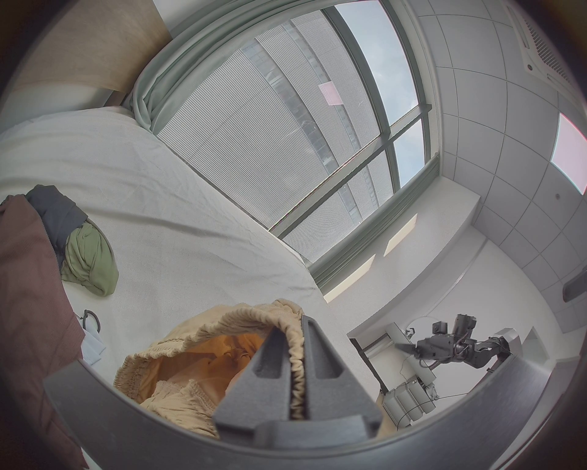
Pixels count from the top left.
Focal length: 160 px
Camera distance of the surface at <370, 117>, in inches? 51.3in
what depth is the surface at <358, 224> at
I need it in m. 2.011m
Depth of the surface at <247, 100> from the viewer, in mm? 872mm
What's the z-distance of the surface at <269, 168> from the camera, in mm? 1261mm
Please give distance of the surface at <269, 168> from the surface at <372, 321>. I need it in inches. 95.7in
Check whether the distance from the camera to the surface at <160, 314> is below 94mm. no
